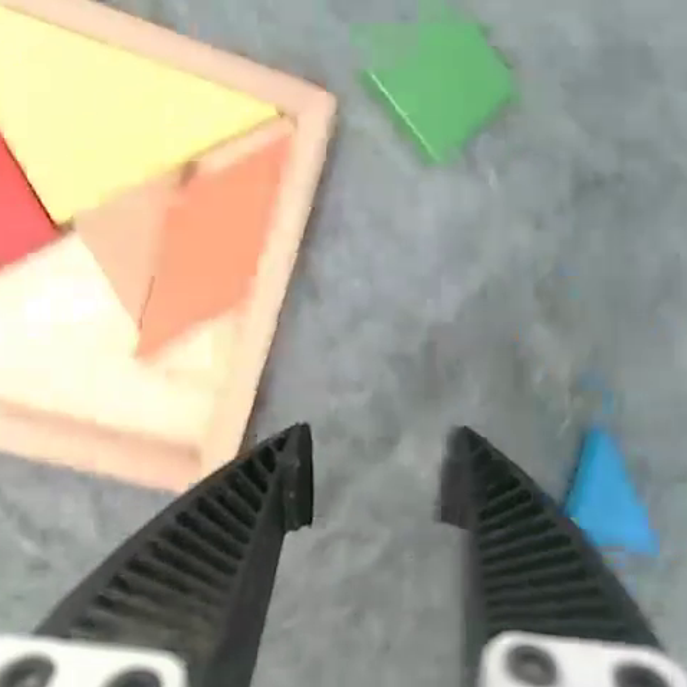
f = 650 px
With axes x right, y down, z forward, give the vector in metres that goes from the camera to the green square.
(0.032, -0.076, 0.195)
How many metres is the small blue triangle from the camera along each axis? The axes are x right, y down, z forward; give signed x, y, z.
(0.085, 0.055, 0.212)
